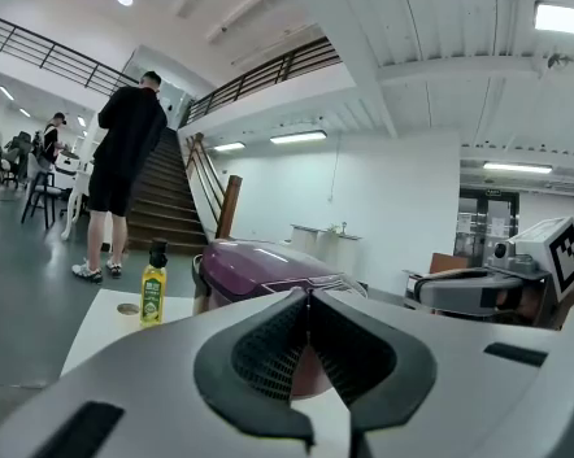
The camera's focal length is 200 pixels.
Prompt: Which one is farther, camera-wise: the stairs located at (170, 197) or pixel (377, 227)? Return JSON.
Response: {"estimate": "stairs located at (170, 197)"}

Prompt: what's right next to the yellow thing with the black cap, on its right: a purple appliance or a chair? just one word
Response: appliance

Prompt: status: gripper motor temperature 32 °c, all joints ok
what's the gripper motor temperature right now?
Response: the gripper motor is at 32 °c.

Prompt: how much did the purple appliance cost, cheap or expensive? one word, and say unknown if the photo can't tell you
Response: unknown

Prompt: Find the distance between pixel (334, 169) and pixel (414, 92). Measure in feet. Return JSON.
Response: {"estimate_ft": 5.8}

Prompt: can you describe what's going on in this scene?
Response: a gripper with black textured fingers is in the foreground, with a yellow bottle and a shiny purple appliance just beyond it. behind them is a big white-walled indoor space with a staircase, railings up above and bright ceiling lights. a person in dark clothes and shorts stands with their back to the camera, and there are other people further off to the left.

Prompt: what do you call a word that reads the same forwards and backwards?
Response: a palindrome

